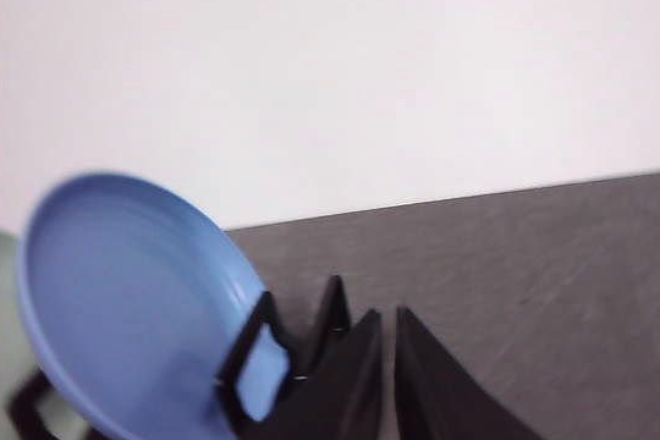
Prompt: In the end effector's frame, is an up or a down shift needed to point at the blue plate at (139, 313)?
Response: To aim directly at the blue plate at (139, 313), the end effector must shift, in its own frame, down.

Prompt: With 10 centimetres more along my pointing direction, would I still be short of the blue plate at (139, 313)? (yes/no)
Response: Yes

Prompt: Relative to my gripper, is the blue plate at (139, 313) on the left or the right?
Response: From the hand's current position, the blue plate at (139, 313) is to the left.

